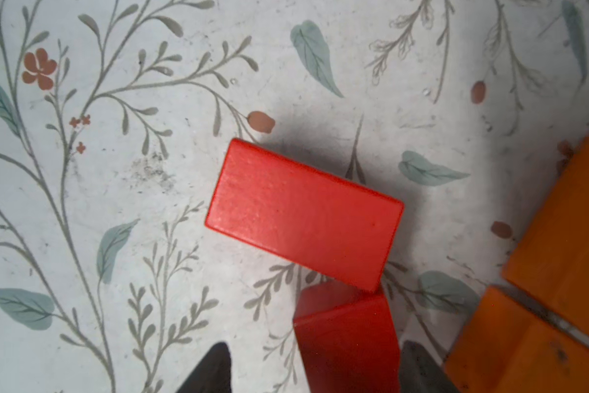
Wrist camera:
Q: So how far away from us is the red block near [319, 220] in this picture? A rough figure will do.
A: 0.10 m.
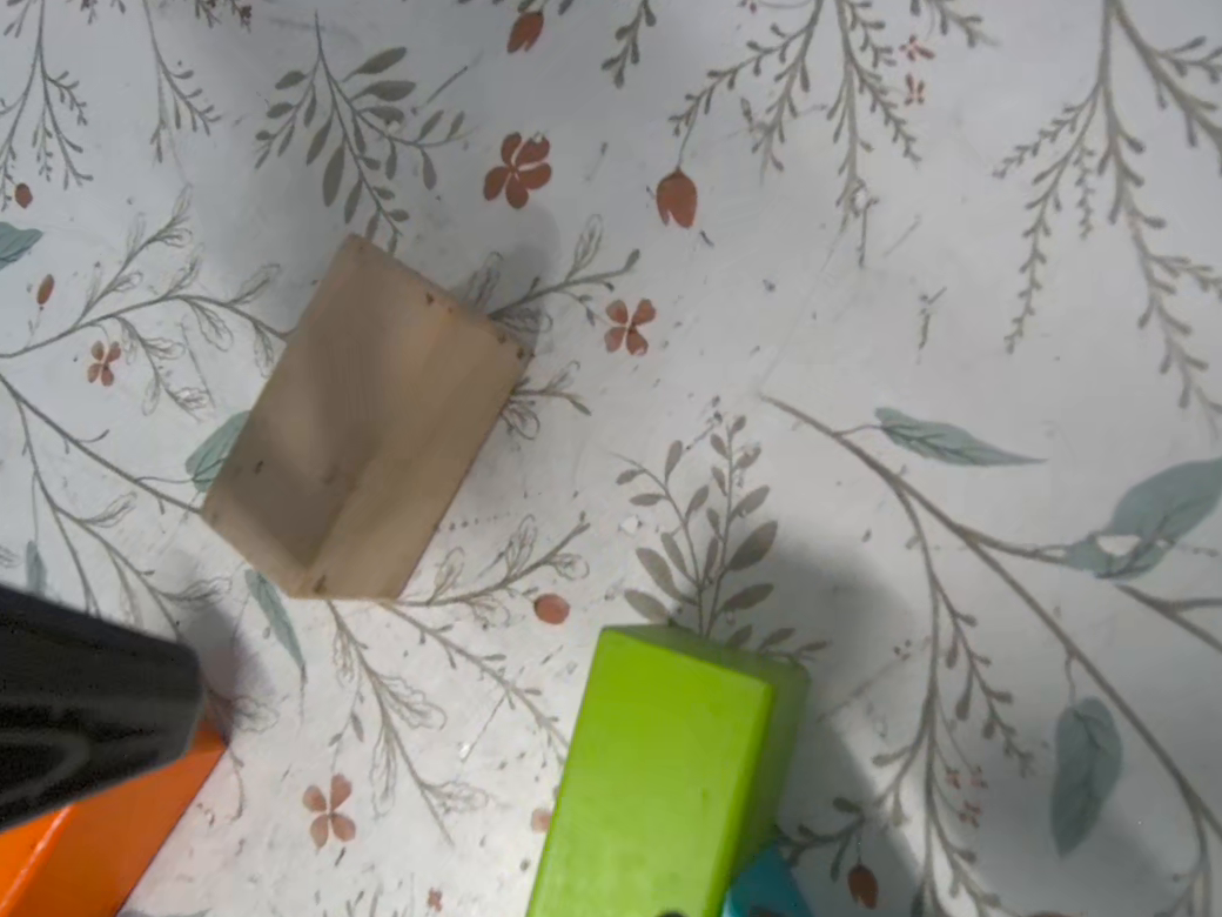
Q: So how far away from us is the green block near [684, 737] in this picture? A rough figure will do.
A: 0.12 m.
